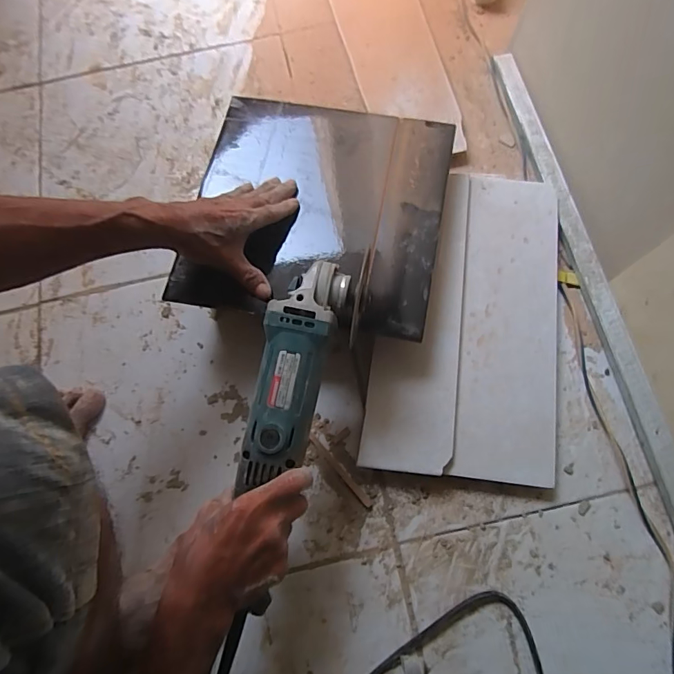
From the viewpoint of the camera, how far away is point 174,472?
0.525 metres

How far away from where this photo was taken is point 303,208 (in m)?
0.536

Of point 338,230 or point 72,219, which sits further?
point 338,230

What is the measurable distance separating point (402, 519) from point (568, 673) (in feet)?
0.747

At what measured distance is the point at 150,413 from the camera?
55.3cm

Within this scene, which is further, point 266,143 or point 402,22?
point 402,22

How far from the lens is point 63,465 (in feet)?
0.635

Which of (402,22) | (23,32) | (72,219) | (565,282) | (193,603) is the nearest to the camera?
(193,603)

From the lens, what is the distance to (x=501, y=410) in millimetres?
482

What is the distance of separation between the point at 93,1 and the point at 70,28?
0.066 metres

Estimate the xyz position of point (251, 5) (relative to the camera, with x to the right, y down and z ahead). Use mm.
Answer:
(-142, -570, 792)

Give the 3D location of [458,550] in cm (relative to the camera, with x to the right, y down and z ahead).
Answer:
(13.8, 24.2, 46.0)

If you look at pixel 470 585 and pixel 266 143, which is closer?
pixel 470 585

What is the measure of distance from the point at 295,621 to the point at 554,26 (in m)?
0.844

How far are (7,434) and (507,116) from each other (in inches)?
28.37

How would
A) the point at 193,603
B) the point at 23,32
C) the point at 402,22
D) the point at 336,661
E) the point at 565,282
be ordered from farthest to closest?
the point at 23,32 > the point at 402,22 > the point at 565,282 > the point at 336,661 > the point at 193,603

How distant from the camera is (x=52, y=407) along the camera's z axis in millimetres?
201

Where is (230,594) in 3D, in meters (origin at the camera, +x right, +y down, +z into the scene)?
(-0.085, 0.210, 0.342)

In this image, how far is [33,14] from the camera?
0.843 m

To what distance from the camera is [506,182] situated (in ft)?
1.929

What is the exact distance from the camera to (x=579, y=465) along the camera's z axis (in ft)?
1.547

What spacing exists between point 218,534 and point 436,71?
71.5 centimetres

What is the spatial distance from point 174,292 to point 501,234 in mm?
414
